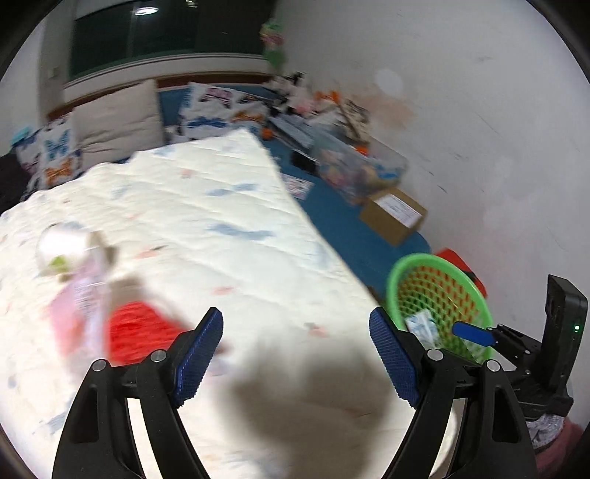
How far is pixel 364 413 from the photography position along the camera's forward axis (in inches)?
6.58

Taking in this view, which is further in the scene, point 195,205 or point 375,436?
point 195,205

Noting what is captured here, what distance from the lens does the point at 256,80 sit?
1.46m

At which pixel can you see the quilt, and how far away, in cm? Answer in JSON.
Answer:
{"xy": [221, 228], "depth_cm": 29.9}

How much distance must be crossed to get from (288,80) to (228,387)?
1726 mm

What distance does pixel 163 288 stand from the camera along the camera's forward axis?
219 millimetres

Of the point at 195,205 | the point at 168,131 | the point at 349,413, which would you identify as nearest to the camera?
the point at 349,413

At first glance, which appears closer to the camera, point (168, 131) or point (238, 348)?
point (238, 348)

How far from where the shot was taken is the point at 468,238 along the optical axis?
0.75m

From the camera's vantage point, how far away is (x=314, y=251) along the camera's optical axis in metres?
0.30

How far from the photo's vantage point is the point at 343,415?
0.17 m

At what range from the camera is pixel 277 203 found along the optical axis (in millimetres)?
359

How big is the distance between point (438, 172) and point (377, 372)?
3.074 feet

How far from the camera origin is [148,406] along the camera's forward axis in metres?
0.04

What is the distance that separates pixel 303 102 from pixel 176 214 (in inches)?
52.70

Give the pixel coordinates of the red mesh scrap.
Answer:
(138, 326)

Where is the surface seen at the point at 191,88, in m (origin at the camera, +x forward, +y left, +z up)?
(1.072, 0.664, 1.044)

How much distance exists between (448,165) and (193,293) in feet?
3.32

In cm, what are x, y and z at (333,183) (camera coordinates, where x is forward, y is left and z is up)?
(101.9, -18.3, 31.3)
